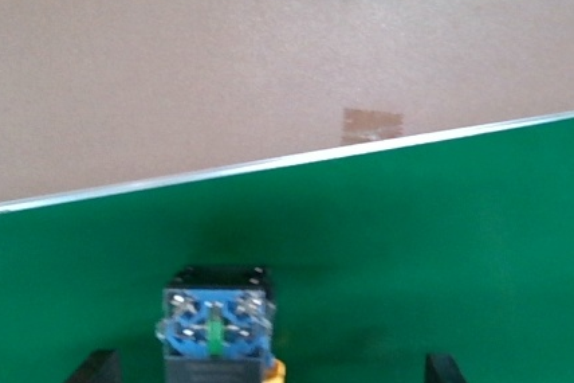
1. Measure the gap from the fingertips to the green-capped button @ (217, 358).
19 millimeters
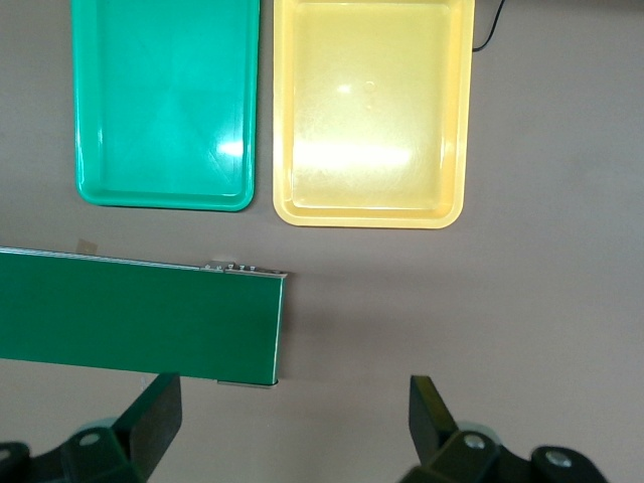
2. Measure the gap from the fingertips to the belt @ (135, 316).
435 millimeters
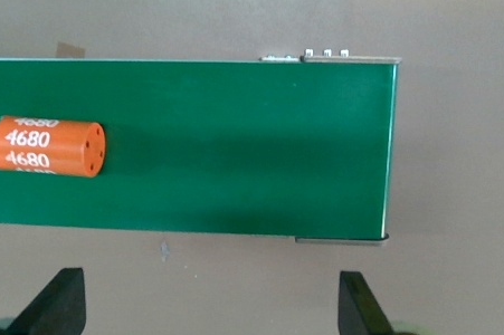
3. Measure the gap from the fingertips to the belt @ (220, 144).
206 millimeters
